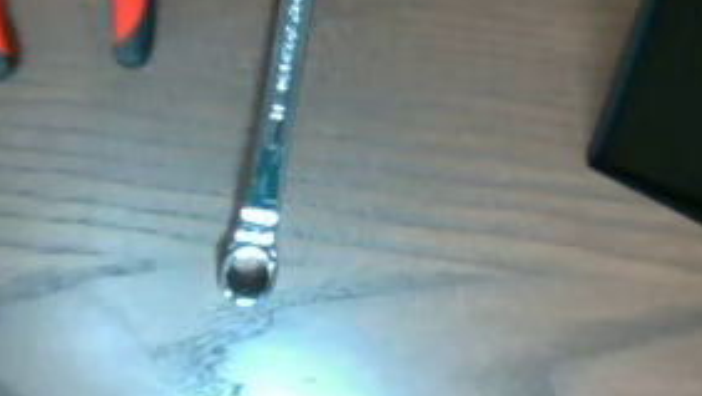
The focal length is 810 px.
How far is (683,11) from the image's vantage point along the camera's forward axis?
0.238 m

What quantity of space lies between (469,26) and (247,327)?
0.117m

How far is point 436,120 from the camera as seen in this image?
0.257m

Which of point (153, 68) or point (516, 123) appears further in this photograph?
point (516, 123)

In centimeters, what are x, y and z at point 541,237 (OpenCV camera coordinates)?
(6.0, 1.3, 27.1)

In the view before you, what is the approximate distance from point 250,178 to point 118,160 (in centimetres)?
4.1

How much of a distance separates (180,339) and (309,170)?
70 mm

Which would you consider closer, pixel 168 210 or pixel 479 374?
pixel 168 210

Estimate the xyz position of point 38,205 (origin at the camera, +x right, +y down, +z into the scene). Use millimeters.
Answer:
(-98, 2, 243)

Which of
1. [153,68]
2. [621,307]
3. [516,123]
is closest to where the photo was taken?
[153,68]

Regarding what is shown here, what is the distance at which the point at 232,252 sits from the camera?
0.249 m

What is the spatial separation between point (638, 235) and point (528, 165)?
4.5 centimetres

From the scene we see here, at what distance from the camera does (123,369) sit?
25.9cm

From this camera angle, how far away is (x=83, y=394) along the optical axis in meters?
0.259

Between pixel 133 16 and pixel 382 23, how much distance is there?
7.4cm

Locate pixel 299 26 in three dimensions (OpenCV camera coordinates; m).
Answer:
(-0.015, -0.049, 0.235)

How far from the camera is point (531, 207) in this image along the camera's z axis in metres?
0.268

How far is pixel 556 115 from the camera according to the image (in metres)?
0.263

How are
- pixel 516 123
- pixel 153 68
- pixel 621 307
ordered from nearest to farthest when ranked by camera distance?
pixel 153 68 < pixel 516 123 < pixel 621 307

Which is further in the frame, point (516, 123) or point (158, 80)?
point (516, 123)

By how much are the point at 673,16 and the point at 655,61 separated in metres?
0.013

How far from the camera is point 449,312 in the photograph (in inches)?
10.72

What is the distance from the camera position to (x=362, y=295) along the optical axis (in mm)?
266
